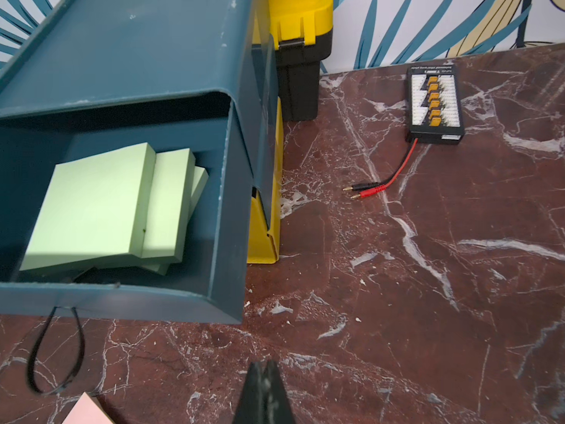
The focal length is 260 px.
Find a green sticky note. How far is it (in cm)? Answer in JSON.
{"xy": [95, 213], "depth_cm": 16.5}
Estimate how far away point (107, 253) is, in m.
0.150
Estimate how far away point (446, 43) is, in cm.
45.3
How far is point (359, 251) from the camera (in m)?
0.314
